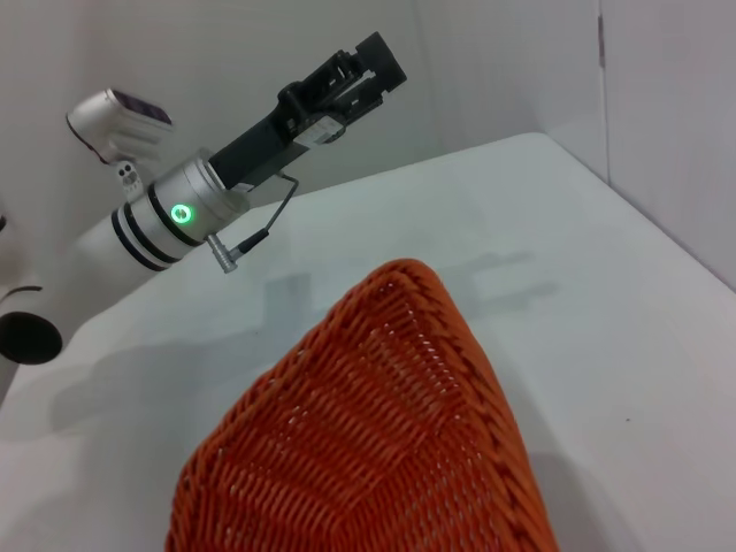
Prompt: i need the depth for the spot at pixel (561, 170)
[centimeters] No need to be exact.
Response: Approximately 73 centimeters

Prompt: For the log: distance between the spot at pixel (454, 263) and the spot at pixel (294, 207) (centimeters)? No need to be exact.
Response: Approximately 25 centimeters

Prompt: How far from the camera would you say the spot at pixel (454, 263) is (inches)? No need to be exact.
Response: Approximately 25 inches

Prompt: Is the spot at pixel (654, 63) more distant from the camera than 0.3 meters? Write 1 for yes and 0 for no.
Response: 1

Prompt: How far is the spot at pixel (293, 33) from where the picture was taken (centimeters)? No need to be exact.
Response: Approximately 82 centimeters

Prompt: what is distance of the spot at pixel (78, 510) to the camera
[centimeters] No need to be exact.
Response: Approximately 47 centimeters

